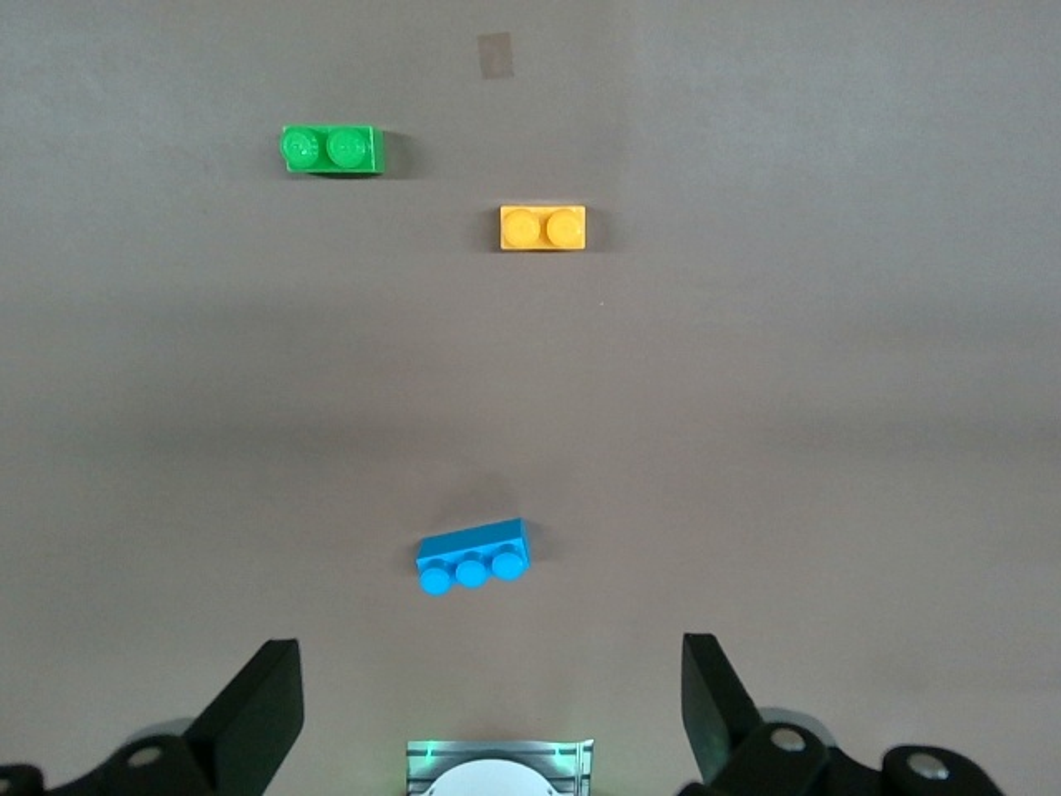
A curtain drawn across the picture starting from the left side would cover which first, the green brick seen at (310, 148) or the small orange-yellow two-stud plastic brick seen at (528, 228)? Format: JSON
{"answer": "the green brick"}
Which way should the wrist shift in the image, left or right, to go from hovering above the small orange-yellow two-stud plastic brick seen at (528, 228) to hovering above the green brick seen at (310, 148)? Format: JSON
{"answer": "left"}
